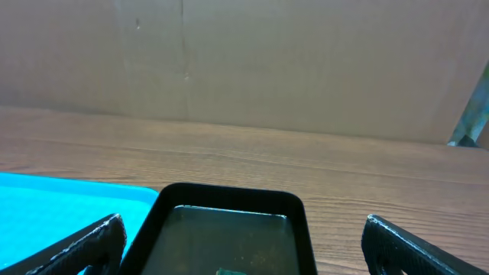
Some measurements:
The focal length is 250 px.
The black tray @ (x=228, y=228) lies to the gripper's left.
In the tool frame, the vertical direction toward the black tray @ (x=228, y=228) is down.
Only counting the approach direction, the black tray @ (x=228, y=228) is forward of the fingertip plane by 17 centimetres.
